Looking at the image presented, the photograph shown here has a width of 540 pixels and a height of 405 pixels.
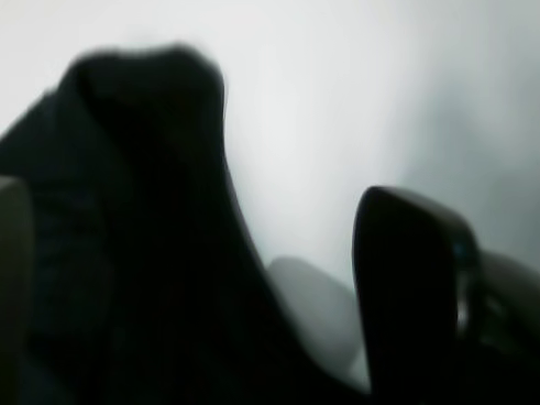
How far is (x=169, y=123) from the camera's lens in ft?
0.725

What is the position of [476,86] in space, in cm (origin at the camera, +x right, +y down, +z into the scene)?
(6.2, -3.4, 20.2)

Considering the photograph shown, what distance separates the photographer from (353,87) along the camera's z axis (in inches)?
8.30

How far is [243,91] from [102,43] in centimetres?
6.2

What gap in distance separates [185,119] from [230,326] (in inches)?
2.98

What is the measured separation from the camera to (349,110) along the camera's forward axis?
0.211 meters

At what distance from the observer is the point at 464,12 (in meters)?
0.205

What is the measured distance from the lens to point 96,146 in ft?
0.742

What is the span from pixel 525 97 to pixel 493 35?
2.1 cm

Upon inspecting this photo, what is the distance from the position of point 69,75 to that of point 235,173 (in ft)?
0.257

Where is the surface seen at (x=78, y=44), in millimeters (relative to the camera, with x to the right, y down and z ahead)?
(-76, -62, 239)

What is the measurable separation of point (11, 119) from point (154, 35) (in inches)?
2.77

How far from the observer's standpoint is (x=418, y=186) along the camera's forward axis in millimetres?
203

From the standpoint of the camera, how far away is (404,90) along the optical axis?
0.680 ft

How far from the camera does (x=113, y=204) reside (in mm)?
224

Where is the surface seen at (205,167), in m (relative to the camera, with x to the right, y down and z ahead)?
(-0.024, -0.012, 0.217)

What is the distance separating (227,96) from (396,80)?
0.188 feet

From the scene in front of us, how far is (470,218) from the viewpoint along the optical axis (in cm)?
19.9
